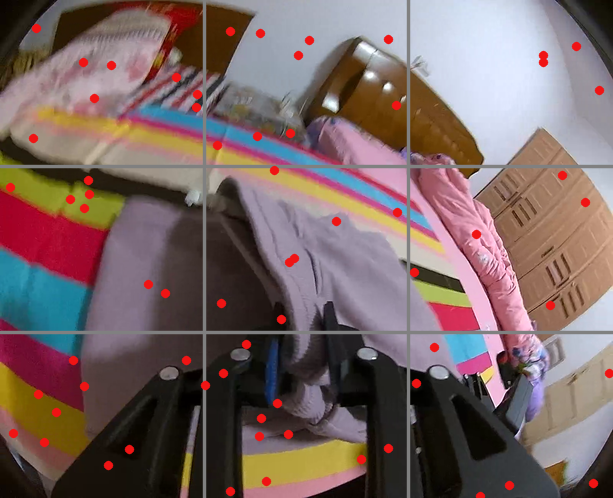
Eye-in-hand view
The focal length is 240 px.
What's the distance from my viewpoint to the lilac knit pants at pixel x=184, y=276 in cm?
Around 17.0 centimeters
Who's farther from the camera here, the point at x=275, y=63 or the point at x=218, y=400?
The point at x=275, y=63
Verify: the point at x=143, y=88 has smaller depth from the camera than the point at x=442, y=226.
Yes
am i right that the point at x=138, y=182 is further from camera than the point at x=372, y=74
No
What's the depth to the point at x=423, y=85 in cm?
Around 123.3 centimeters
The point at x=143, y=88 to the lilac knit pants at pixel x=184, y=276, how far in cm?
Around 105.6 centimeters
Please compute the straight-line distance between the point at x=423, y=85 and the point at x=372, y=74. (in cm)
Around 45.2 centimeters
